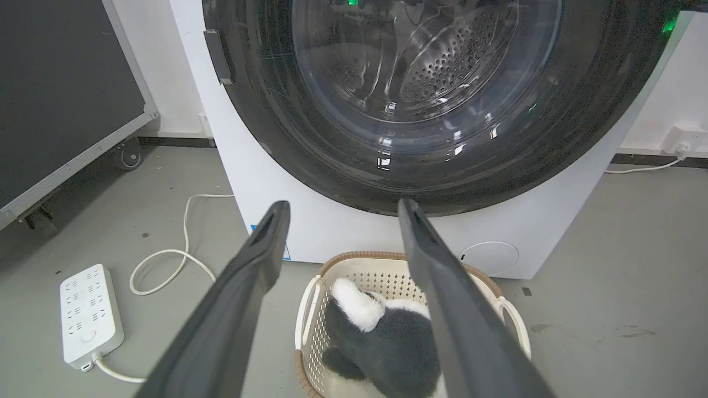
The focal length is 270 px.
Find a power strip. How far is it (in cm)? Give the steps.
Position in the image: (92, 328)
Endpoints: (61, 324), (118, 311)
Apparent size = √((118 - 61)² + (324 - 311)²) = 58 px
Physical size ≈ 11.3 cm
Depth = focal length × physical size / apparent size = 270 × 11.3 / 58 = 52.6 cm
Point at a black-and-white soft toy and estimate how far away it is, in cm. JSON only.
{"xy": [382, 351], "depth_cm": 39.3}
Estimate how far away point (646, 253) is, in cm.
63.7
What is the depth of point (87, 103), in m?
0.796
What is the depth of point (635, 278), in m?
0.588
